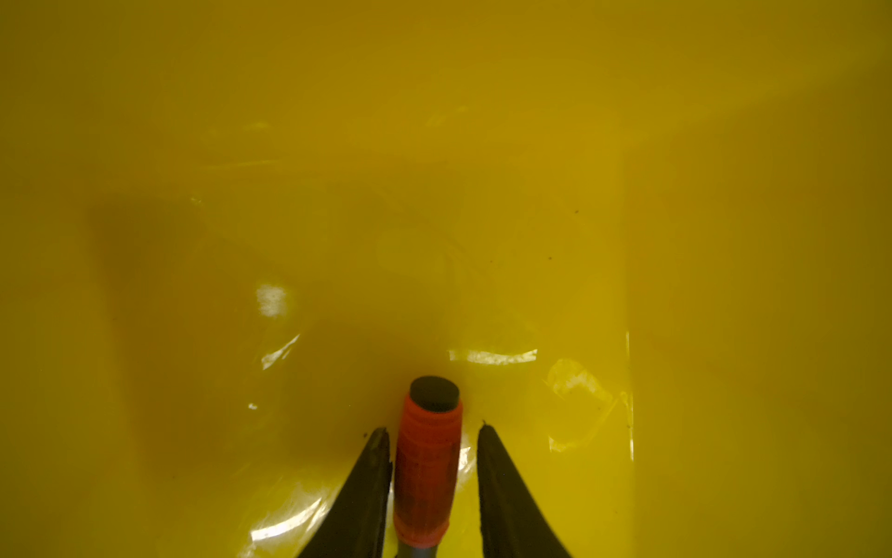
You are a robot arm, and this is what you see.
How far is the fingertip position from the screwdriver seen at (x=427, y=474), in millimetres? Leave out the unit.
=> 9
